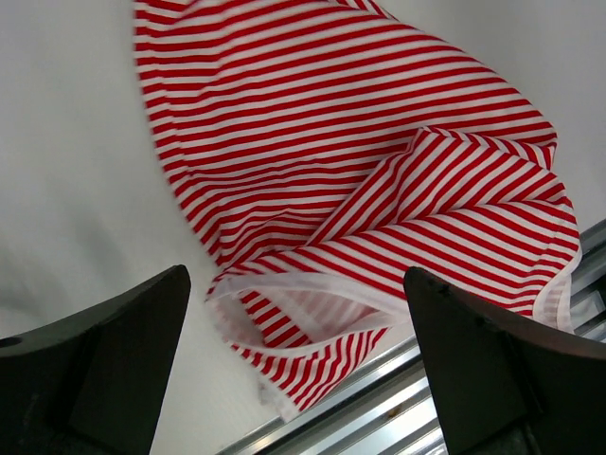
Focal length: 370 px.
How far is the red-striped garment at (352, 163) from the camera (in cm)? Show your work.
Actual span ≈ 26.8 cm
Edges: (187, 217), (532, 105)
Apparent span = sqrt((532 - 187)^2 + (217 - 105)^2) = 363 px
Depth = focal length * actual span / apparent span = 370 * 26.8 / 363 = 27.3 cm
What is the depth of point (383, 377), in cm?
30.8
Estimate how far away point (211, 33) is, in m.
0.257
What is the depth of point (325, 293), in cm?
26.2
